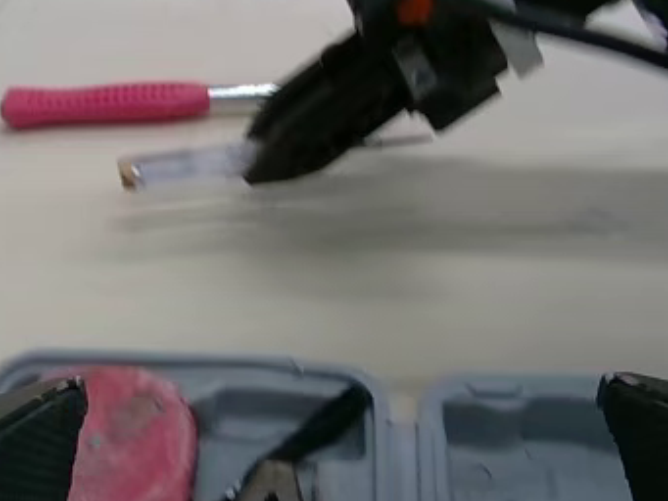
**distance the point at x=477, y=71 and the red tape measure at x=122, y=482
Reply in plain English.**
My estimate is 7.1 in.

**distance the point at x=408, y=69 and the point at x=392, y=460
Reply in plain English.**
My estimate is 5.3 in.

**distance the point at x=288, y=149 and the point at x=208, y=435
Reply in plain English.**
My estimate is 5.1 in.

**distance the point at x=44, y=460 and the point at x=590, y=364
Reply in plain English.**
My estimate is 8.7 in.

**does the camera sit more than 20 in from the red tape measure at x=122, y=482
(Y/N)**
N

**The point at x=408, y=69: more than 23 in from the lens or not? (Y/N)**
N

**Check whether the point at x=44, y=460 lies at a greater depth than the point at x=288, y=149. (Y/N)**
N

